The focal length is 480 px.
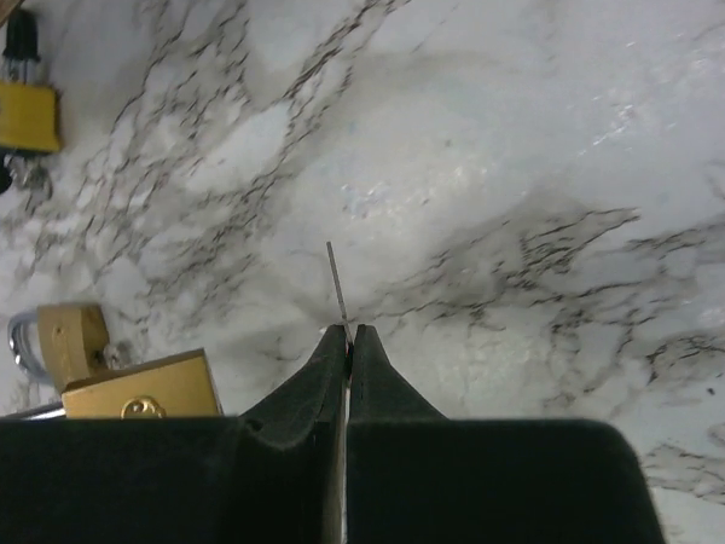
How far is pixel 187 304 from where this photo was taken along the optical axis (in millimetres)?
269

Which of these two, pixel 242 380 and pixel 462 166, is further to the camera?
pixel 242 380

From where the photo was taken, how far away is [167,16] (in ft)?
0.762

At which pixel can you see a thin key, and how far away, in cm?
(338, 291), 21.9 cm

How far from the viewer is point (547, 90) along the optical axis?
161mm

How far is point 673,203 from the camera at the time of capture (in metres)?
0.150

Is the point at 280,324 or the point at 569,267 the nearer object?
the point at 569,267

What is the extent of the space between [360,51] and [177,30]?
0.338ft

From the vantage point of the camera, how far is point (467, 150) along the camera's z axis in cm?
17.8

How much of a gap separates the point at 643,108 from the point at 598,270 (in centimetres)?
5.5

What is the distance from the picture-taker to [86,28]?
261mm

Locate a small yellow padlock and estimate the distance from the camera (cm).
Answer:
(17, 113), 26.5 cm

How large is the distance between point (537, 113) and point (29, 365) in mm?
393

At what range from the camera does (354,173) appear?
202mm

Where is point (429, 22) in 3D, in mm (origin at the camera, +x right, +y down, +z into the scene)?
(25, -93, 175)

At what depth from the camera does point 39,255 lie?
1.081ft

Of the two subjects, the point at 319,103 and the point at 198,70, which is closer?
the point at 319,103

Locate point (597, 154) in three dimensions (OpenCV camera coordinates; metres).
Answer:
(0.080, -0.040, 0.158)

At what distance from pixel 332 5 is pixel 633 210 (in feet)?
0.457
